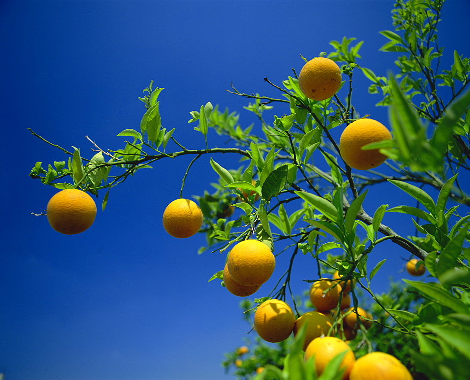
what's the real distance the green leaf at pixel x=413, y=213 to the ripe orange at pixel x=361, y=139
About 5.7in.
whats closer to the camera pixel x=464, y=126 or the ripe orange at pixel x=361, y=139
The ripe orange at pixel x=361, y=139.
What's the distance to the green leaf at pixel x=413, y=213 from the camera position?
About 20.5in.
How far back from the lens is pixel x=275, y=317?
About 19.1in.
How far is pixel x=312, y=82 from me, looking through this camera?
About 23.0in.
